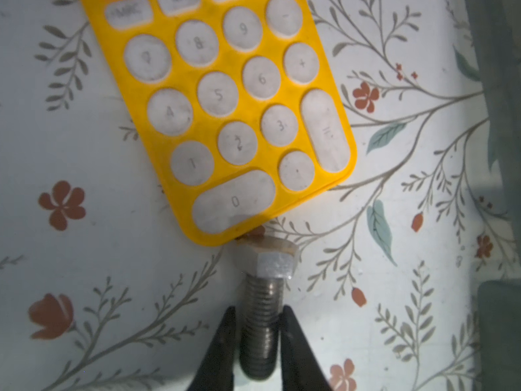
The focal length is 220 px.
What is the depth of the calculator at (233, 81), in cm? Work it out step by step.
Physical size: about 8.5 cm
Opposite edges: (135, 125), (320, 44)
Apparent size = sqrt((320 - 135)^2 + (125 - 44)^2) = 202 px
Depth = focal length * physical size / apparent size = 220 * 8.5 / 202 = 9.3 cm
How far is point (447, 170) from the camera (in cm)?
12.7
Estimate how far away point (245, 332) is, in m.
0.089
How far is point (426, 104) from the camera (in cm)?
12.6
